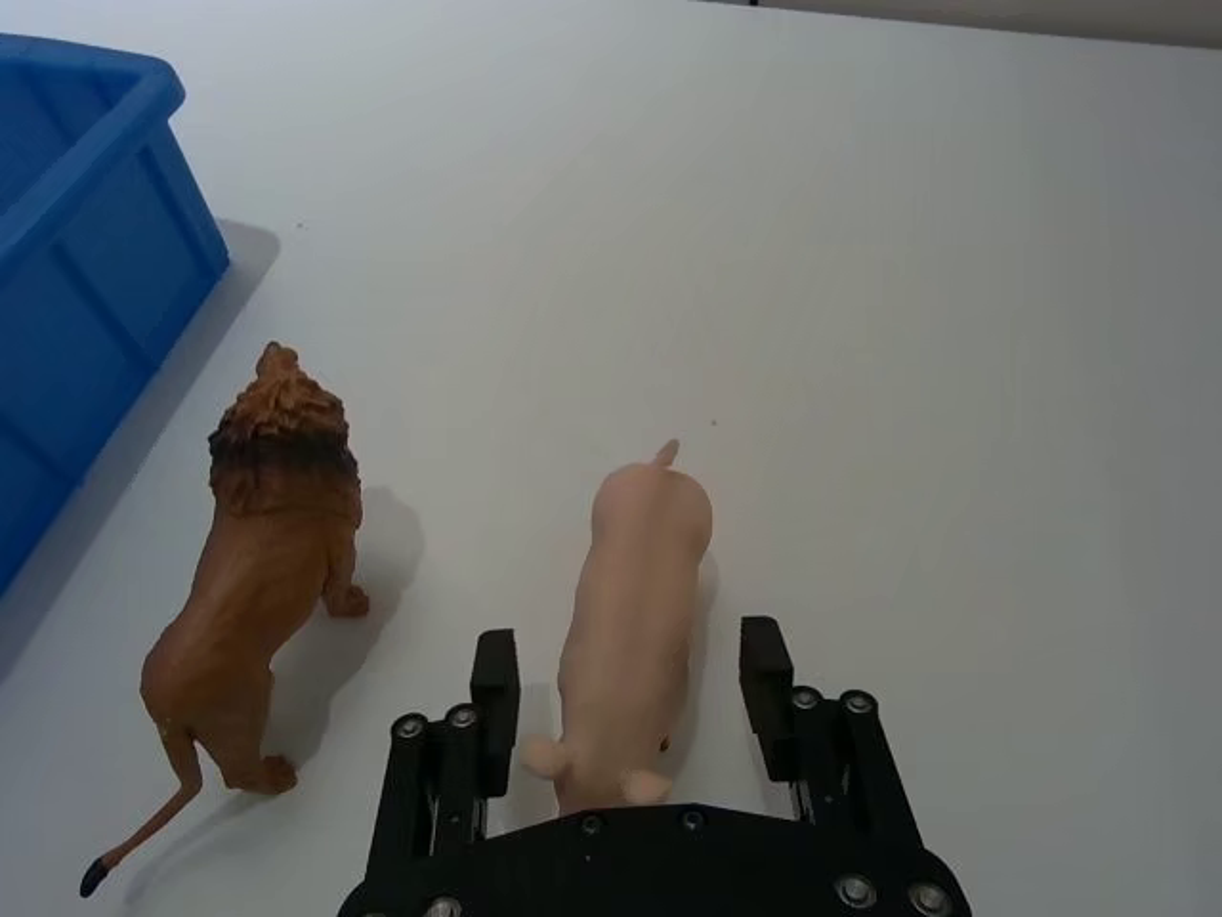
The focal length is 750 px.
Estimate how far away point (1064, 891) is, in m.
0.173
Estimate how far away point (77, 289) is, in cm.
21.4
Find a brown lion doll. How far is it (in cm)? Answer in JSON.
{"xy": [270, 554], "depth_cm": 16.2}
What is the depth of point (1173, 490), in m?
0.238
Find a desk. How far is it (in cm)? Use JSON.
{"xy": [955, 287], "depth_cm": 29.0}
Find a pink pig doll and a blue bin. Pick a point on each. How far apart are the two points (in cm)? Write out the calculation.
Pink pig doll: at (634, 595), depth: about 17.0 cm
Blue bin: at (77, 251), depth: about 21.0 cm
Offset across the image: about 18.0 cm
Depth offset = 21.0 - 17.0 = 4.0 cm
Total distance = sqrt(offset across the image^2 + depth offset^2) = sqrt(18.0^2 + 4.0^2) = 18.4 cm
